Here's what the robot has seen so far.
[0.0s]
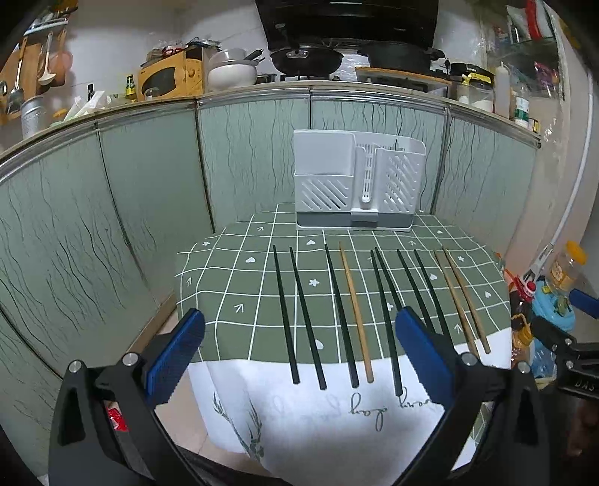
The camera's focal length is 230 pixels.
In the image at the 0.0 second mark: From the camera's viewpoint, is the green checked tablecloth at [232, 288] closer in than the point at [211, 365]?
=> No
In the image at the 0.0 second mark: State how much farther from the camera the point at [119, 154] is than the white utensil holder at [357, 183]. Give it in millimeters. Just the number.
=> 62
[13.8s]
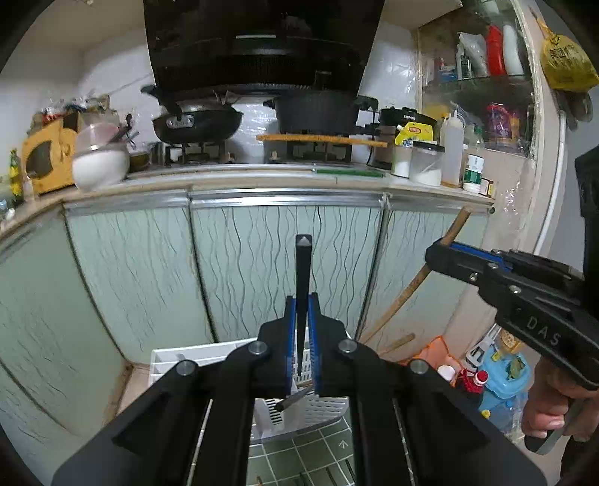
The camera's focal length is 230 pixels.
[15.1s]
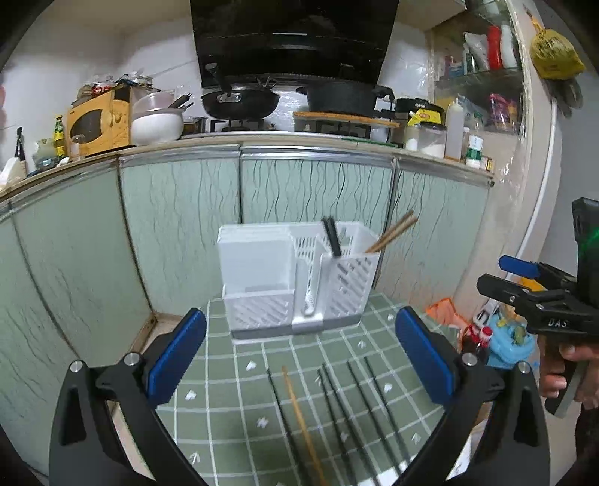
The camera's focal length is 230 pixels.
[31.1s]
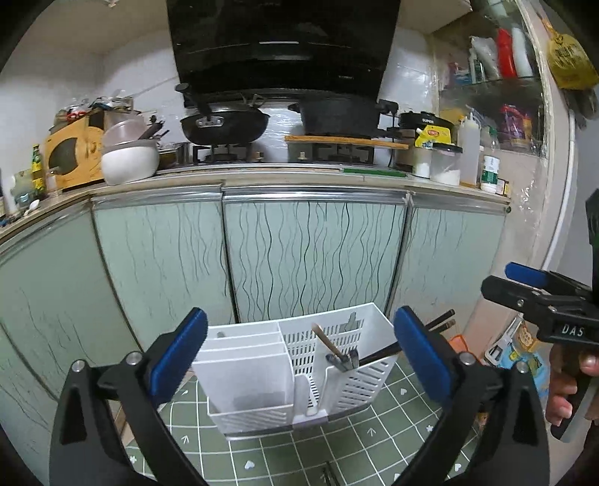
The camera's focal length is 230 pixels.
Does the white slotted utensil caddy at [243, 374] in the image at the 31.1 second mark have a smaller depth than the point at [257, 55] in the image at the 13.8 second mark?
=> Yes
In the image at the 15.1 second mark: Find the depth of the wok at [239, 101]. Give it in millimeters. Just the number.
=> 669
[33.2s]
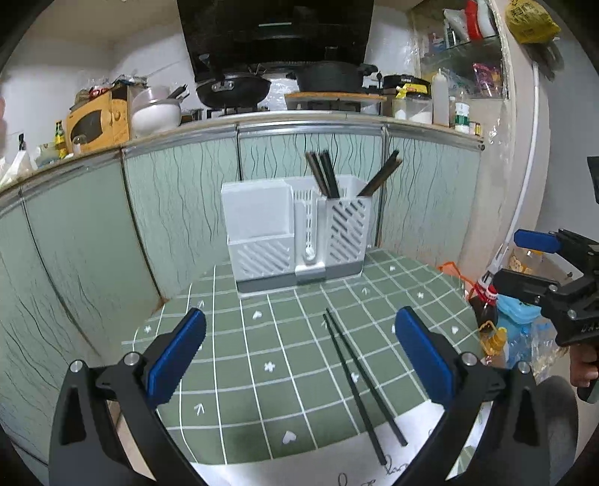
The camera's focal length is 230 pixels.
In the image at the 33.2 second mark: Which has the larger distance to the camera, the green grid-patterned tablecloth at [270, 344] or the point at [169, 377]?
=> green grid-patterned tablecloth at [270, 344]
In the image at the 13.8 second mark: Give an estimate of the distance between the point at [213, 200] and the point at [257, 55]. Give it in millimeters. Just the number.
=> 666
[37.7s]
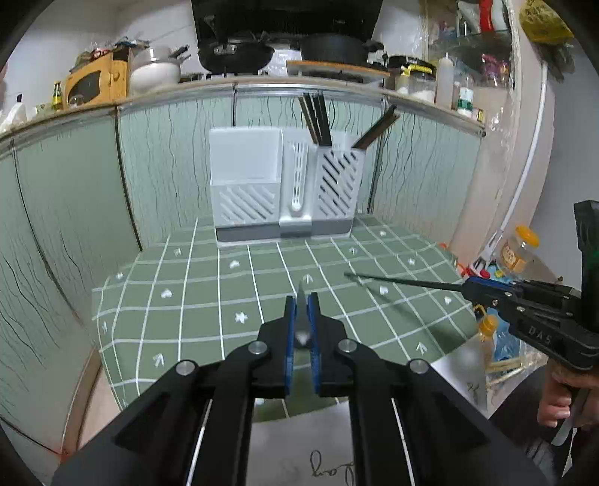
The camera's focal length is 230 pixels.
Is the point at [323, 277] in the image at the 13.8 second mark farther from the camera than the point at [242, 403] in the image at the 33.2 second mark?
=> Yes
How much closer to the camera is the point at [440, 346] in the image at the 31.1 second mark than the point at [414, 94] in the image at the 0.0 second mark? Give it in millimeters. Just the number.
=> 461
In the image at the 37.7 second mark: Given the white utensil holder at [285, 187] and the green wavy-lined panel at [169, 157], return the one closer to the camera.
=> white utensil holder
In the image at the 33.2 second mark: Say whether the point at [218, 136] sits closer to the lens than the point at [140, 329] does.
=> No
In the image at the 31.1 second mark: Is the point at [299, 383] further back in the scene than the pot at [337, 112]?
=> No
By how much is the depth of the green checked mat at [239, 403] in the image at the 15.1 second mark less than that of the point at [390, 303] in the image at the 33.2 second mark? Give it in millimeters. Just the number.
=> 109
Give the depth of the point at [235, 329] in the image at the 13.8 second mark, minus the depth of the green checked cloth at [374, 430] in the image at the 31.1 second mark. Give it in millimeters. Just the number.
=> 363
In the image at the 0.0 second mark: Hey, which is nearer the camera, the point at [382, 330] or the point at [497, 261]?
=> point at [382, 330]
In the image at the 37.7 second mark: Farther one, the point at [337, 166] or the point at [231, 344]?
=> point at [337, 166]
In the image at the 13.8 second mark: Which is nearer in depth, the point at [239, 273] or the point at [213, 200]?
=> point at [213, 200]
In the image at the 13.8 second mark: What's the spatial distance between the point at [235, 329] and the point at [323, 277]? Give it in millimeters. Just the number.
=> 301
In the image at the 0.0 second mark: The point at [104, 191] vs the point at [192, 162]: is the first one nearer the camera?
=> Yes
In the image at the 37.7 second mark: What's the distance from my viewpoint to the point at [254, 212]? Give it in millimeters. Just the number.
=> 343
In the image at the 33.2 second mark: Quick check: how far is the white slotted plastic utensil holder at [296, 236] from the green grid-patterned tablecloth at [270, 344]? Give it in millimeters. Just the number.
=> 171
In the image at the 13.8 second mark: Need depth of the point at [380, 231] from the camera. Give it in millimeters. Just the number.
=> 537
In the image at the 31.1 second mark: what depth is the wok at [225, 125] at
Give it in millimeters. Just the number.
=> 599
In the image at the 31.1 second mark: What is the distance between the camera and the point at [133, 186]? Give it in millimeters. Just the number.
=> 469
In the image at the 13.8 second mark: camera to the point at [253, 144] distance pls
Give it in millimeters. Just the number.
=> 945
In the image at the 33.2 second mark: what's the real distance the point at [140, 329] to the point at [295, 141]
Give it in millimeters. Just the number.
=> 613
